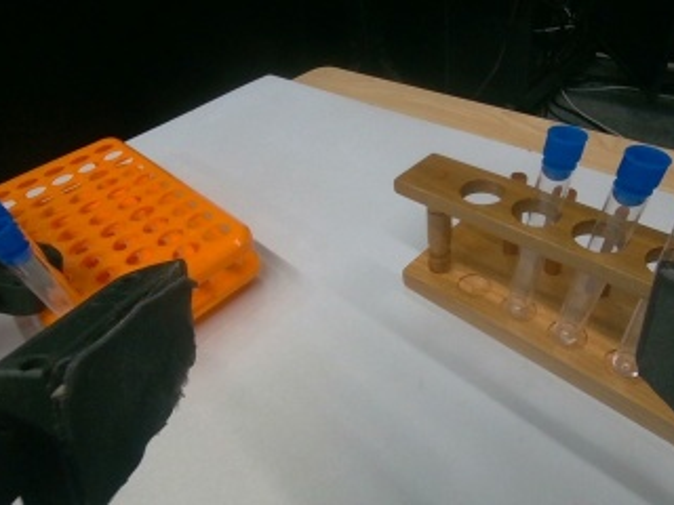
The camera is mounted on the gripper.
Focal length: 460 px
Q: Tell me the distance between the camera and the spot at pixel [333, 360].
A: 270 mm.
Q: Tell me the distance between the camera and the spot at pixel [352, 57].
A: 1605 mm.
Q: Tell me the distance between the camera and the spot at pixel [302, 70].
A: 1503 mm.
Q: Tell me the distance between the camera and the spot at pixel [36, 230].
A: 342 mm.
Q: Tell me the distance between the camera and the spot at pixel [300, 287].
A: 321 mm.
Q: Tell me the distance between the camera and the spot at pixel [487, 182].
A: 233 mm.
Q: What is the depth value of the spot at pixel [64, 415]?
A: 58 mm.
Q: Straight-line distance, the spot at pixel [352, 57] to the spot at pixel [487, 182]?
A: 1517 mm.
